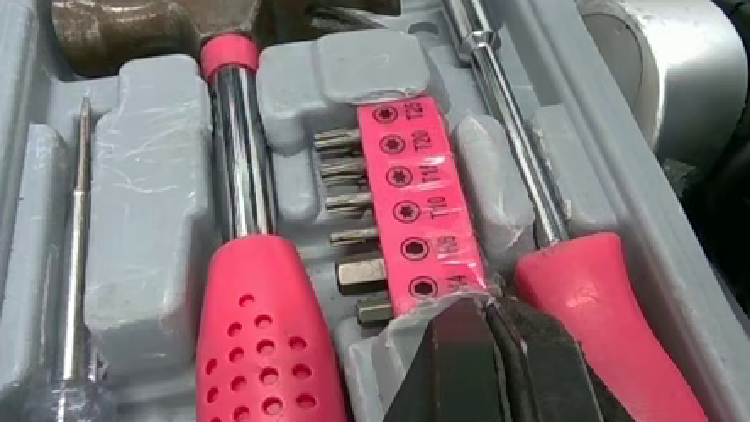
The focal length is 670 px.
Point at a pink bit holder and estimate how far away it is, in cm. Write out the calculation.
Position in the image: (413, 194)
Edges: (373, 211), (464, 193)
Size in pixels = √((464 - 373)² + (211 - 193)²) = 93 px
Actual size ≈ 1.6 cm
Depth = focal length · actual size / size in pixels = 670 · 1.6 / 93 = 11.5 cm
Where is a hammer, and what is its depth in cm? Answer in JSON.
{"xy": [207, 7], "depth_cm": 13.6}
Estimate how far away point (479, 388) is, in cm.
7.1
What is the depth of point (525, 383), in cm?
7.1
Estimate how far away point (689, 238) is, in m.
0.12
